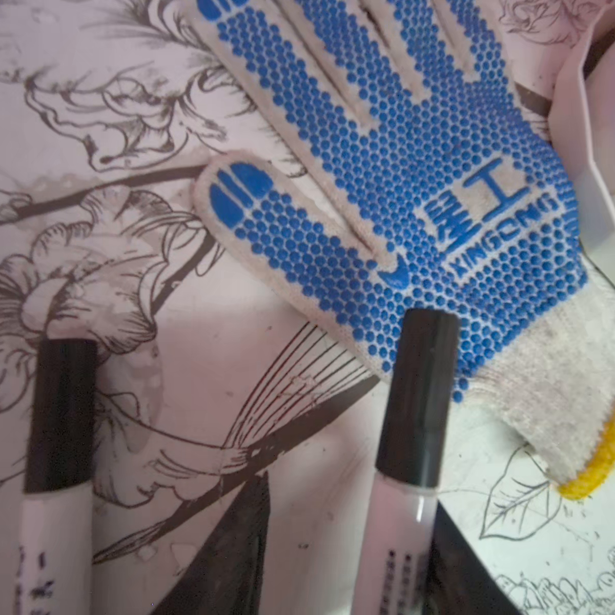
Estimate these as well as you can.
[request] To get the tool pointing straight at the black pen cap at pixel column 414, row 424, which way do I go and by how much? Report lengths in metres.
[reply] 0.017 metres to the right, 0.036 metres up
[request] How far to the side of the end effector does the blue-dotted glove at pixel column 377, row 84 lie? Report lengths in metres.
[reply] 0.018 metres to the right
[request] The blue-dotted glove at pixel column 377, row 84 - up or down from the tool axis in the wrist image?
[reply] Up
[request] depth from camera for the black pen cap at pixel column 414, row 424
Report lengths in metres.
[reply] 0.069 metres
